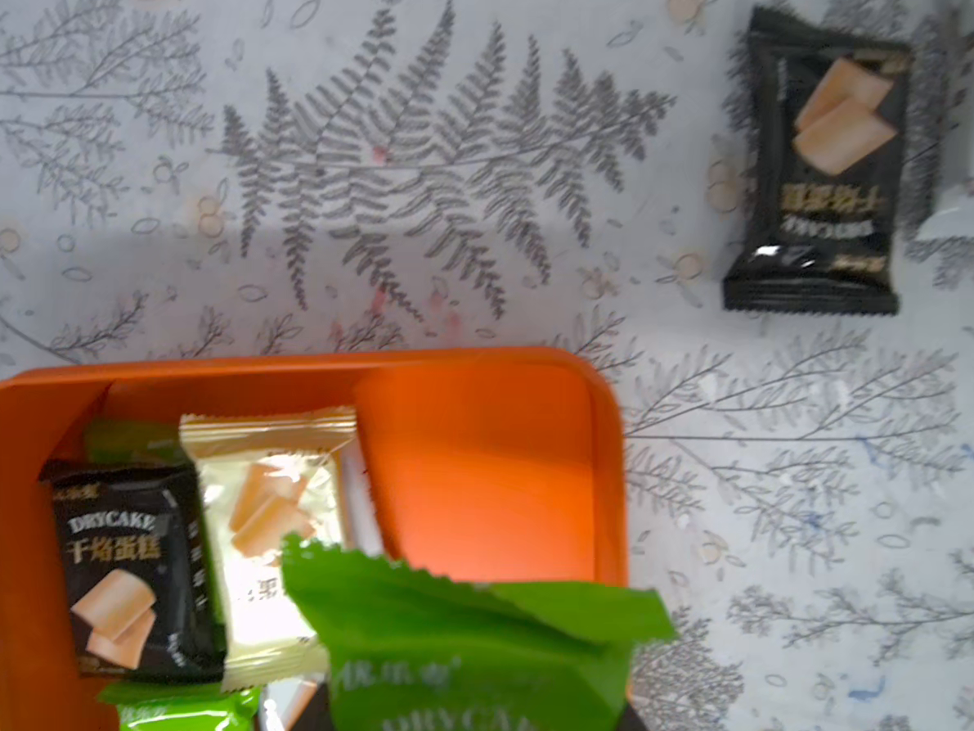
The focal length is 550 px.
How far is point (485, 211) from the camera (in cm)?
19.2
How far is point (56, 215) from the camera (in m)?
0.201
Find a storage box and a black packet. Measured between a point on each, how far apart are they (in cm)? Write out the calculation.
Storage box: pixel (487, 429), depth ≈ 19.6 cm
Black packet: pixel (814, 259), depth ≈ 17.2 cm
Offset across the image ≈ 11.3 cm
Depth offset = 19.6 - 17.2 = 2.4 cm
Straight-line distance = √(offset across the image² + depth offset²) = √(11.3² + 2.4²) = 11.6 cm
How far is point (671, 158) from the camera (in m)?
0.186
